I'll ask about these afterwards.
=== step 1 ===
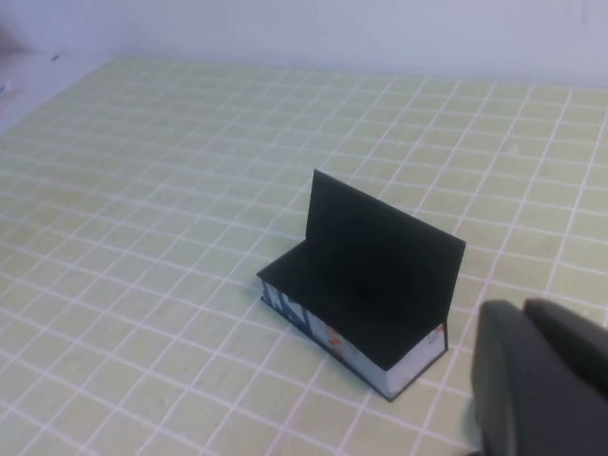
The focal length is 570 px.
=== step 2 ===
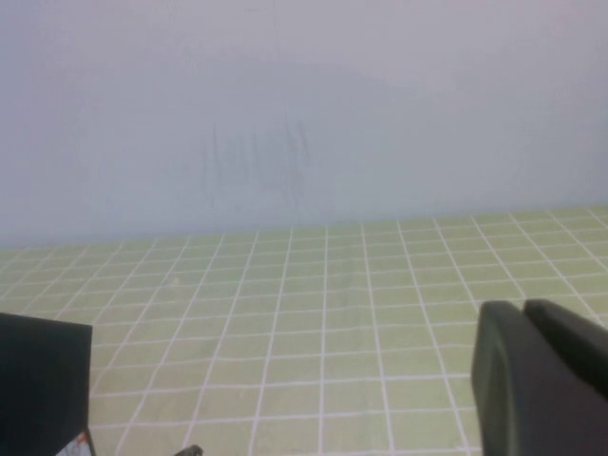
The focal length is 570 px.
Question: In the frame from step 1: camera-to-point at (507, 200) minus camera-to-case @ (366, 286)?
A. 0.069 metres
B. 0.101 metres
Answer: B. 0.101 metres

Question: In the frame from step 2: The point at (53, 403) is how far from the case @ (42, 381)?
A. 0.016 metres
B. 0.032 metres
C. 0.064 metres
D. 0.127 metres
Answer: A. 0.016 metres

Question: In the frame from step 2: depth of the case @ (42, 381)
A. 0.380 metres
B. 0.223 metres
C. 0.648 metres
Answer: A. 0.380 metres

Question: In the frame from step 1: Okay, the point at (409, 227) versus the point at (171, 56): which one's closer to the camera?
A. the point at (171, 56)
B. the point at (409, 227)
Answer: B. the point at (409, 227)

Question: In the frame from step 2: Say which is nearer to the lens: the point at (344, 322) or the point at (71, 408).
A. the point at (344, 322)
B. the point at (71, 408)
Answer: B. the point at (71, 408)

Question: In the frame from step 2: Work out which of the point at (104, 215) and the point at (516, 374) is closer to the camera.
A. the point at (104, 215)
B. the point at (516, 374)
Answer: B. the point at (516, 374)

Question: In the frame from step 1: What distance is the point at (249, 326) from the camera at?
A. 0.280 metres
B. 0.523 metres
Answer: B. 0.523 metres

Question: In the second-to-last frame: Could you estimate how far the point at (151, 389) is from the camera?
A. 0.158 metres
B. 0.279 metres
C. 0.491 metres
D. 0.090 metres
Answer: C. 0.491 metres

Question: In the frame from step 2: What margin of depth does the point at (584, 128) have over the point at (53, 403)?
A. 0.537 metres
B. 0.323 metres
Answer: B. 0.323 metres

